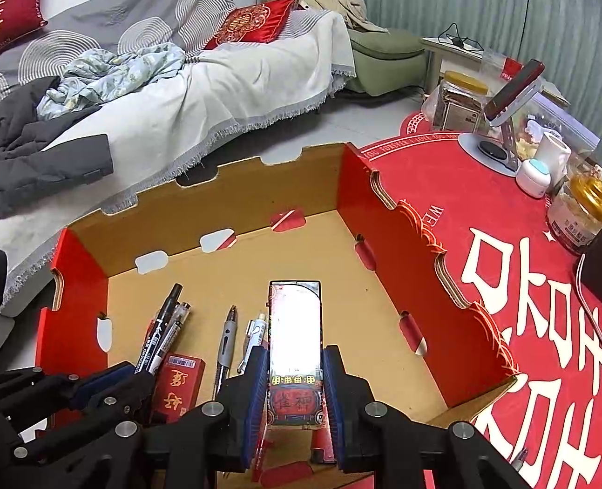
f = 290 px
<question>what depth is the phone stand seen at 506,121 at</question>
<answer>37.6 centimetres.</answer>
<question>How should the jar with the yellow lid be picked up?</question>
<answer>Grip its body firmly, keeping it upright.</answer>
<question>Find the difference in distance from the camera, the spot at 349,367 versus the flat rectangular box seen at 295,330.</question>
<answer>8.9 centimetres.</answer>
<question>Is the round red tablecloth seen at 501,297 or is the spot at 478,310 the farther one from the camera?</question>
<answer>The round red tablecloth seen at 501,297.</answer>
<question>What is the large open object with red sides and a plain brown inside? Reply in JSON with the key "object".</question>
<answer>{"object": "cardboard box"}</answer>
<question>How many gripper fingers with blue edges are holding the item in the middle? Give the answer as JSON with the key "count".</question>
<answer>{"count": 2}</answer>
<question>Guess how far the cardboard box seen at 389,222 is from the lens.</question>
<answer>22.4 centimetres.</answer>
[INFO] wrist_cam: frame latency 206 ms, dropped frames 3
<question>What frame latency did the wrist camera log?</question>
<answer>206 ms</answer>
